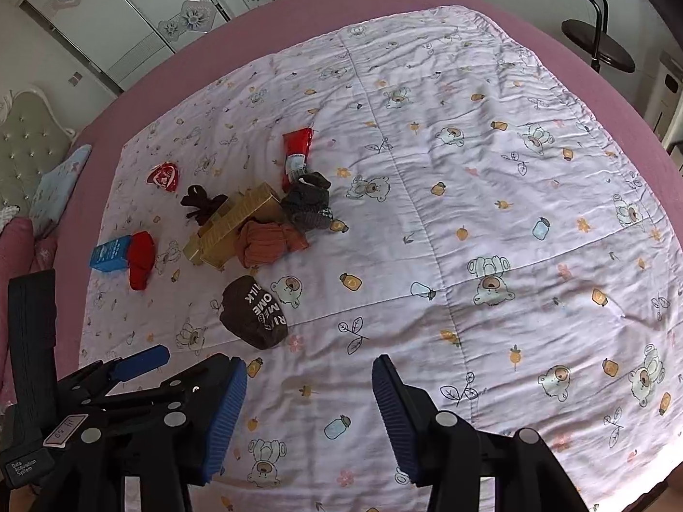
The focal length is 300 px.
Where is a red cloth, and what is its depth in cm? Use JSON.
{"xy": [142, 254], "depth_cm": 43.9}
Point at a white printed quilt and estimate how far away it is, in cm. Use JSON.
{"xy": [503, 254], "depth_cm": 25.1}
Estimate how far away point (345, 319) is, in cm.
30.1
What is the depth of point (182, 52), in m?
1.02
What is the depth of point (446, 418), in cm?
7.4
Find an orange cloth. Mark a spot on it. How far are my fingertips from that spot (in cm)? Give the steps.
Where the fingertips would meet: pixel (310, 369), depth ~ 12.9 cm
Orange cloth: pixel (260, 244), depth ~ 32.9 cm
Forward = object depth - fingertip depth = 32.9 - 12.9 = 20.0 cm
Right of the fingertips ~ -5.5 cm
Down from the fingertips ~ -8.6 cm
Straight-line distance = sqrt(forward**2 + right**2 + down**2) = sqrt(20.0**2 + (-5.5)**2 + (-8.6)**2) = 22.5 cm
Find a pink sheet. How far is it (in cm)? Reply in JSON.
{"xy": [184, 76], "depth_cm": 79.8}
